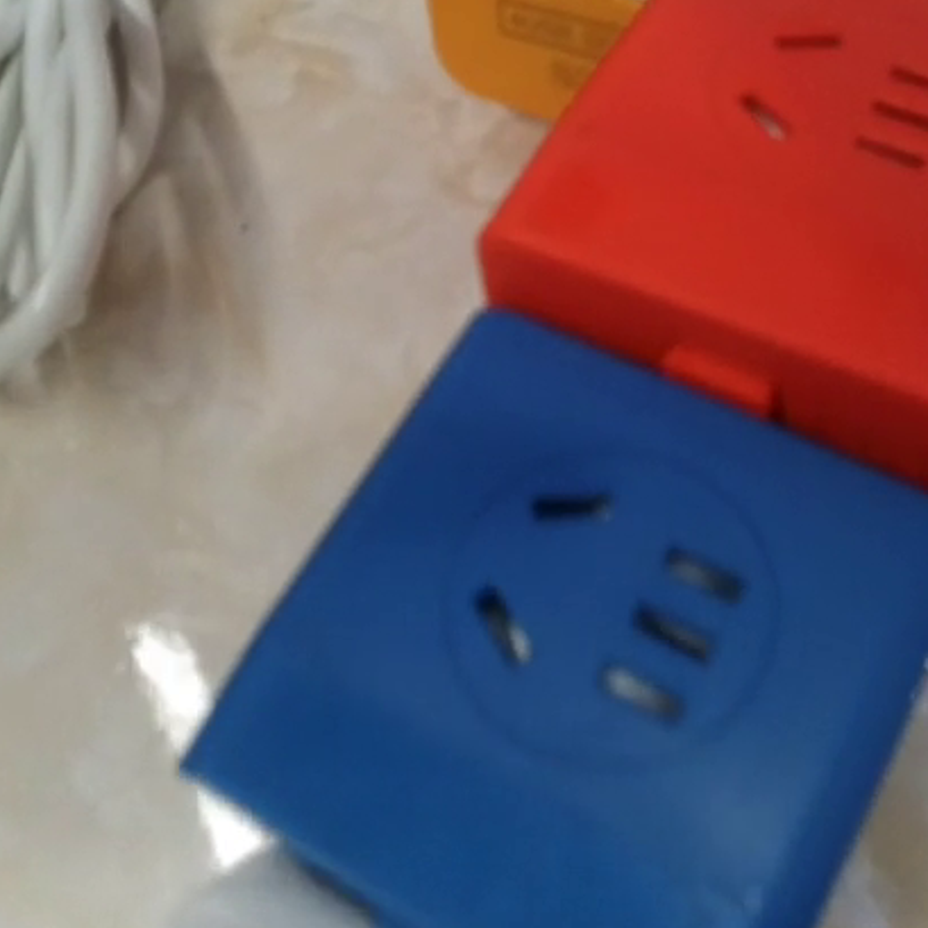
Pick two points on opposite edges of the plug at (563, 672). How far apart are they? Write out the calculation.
True size ≈ 5.7 cm
Endpoints: (309, 560), (868, 807)
Apparent size = √((868 − 309)² + (807 − 560)²) = 611 px
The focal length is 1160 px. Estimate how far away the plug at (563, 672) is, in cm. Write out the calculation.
Depth = focal length × true size / apparent size = 1160 × 5.7 / 611 = 10.8 cm
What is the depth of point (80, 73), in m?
0.188
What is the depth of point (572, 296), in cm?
11.8
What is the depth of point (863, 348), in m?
0.105
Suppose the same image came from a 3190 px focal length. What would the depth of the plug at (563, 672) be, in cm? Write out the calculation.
Depth = focal length × true size / apparent size = 3190 × 5.7 / 611 = 29.8 cm
